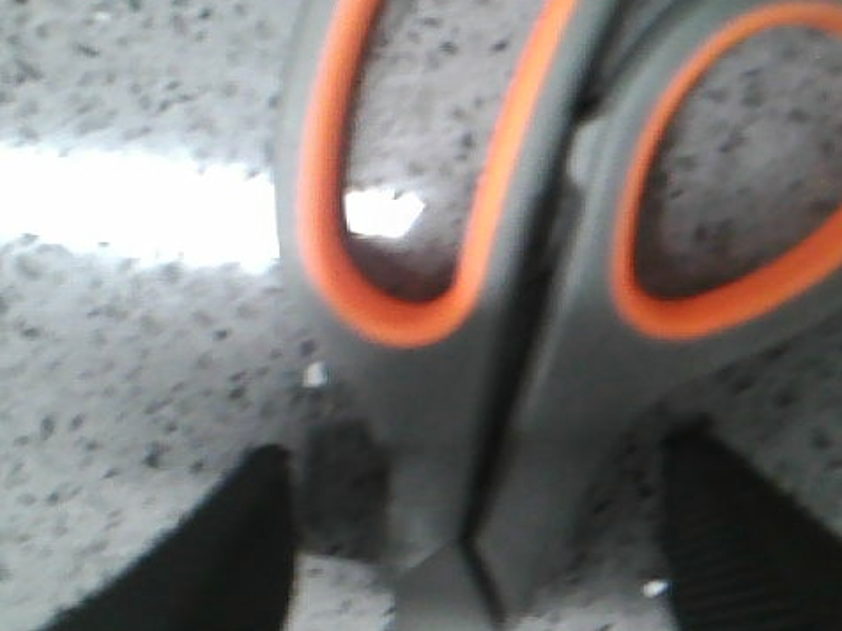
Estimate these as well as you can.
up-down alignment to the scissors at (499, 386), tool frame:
up: 18 mm
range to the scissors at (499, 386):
111 mm
